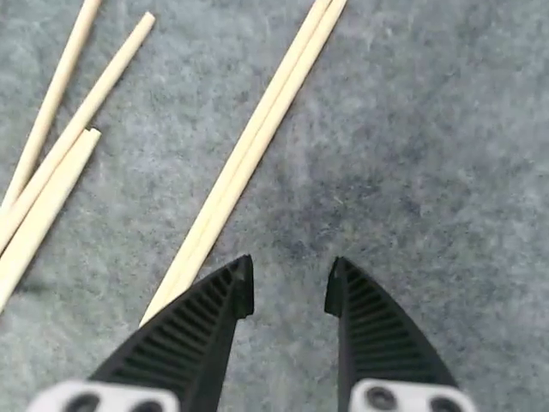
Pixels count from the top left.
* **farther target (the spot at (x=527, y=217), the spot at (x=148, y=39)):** The spot at (x=148, y=39).
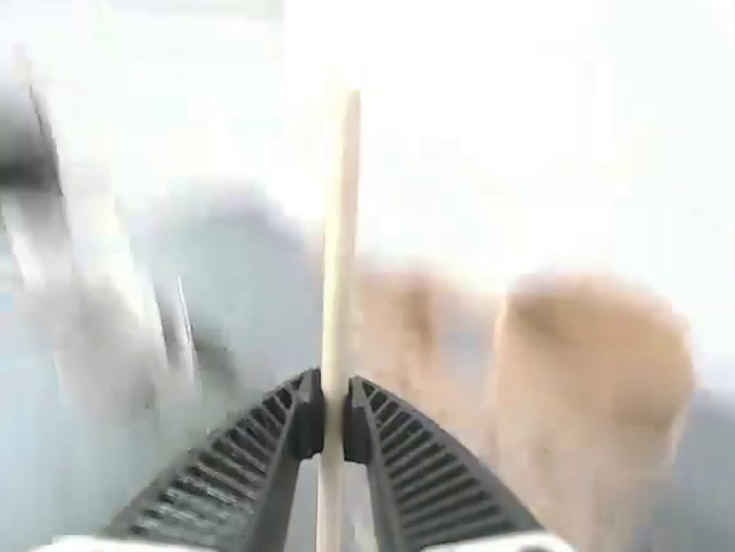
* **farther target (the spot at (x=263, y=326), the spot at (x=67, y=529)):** The spot at (x=263, y=326).
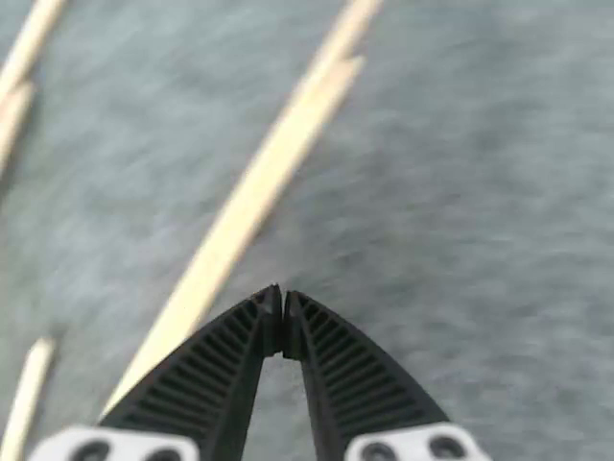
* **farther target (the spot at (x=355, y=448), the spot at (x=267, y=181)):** The spot at (x=267, y=181).
